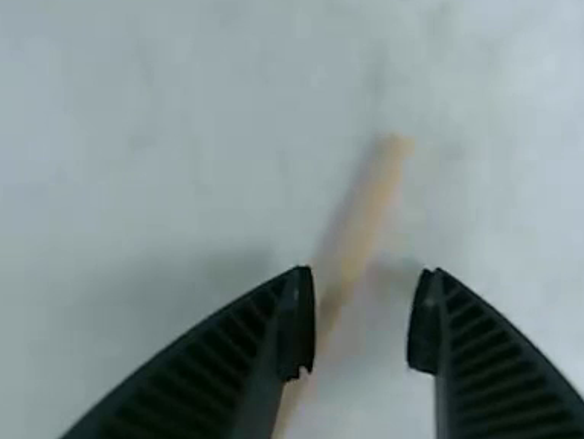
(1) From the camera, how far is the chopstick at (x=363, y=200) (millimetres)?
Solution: 136 millimetres
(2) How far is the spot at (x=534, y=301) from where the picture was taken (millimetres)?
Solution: 134 millimetres
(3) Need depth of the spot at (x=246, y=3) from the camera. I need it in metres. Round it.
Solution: 0.13 metres
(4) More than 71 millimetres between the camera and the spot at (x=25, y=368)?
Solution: Yes
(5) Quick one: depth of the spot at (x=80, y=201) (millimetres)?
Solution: 146 millimetres
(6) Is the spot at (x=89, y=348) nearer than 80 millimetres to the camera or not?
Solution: No
